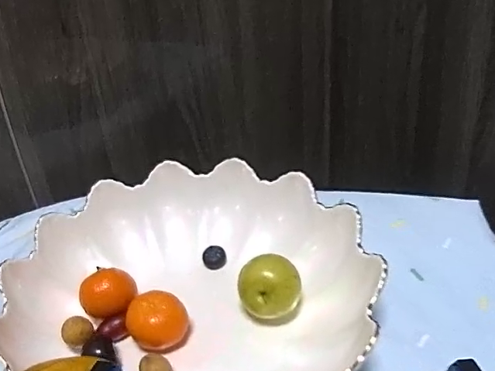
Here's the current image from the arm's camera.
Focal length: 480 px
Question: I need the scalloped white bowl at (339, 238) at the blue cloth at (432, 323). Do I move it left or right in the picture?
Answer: Right

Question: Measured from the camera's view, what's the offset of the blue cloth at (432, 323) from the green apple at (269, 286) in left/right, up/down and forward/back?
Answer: Right 5.0 inches, down 1.3 inches, forward 0.8 inches

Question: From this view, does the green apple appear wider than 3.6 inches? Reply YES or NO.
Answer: NO

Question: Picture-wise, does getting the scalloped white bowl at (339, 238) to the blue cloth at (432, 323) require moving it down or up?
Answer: Down

